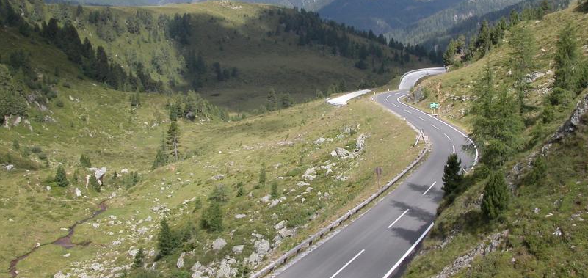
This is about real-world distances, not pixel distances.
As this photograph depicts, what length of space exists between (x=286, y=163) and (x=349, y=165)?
1239 centimetres

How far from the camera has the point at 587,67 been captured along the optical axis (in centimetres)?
3993

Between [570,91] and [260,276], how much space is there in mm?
33669

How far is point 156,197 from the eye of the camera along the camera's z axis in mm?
62445

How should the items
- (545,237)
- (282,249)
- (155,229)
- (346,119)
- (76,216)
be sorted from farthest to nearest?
(346,119) > (76,216) > (155,229) > (282,249) > (545,237)

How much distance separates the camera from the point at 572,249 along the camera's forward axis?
53.2 feet

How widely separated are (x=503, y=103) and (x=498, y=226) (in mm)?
13066

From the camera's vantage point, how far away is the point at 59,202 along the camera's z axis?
63918 mm

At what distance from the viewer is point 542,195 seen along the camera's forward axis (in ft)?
64.1

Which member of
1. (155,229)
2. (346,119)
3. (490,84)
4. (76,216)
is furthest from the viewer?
(346,119)

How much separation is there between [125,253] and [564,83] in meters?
49.0

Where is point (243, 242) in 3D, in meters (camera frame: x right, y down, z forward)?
(-4.20, 8.61, 35.05)

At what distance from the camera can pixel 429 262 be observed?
2115 cm

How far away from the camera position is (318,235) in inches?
1150

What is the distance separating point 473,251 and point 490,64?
66.8m

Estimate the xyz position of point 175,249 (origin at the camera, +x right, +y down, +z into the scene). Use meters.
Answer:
(-11.15, 10.47, 39.92)

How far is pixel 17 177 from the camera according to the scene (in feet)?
219

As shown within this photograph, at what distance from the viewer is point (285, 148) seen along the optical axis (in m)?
69.8

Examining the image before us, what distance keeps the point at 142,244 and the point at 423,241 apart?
33.7 metres

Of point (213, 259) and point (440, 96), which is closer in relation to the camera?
point (213, 259)

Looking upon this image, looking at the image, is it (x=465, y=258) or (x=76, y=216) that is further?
(x=76, y=216)

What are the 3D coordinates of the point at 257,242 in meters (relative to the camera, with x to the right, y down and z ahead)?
(-2.95, 8.35, 33.95)

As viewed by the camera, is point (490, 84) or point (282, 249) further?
point (490, 84)
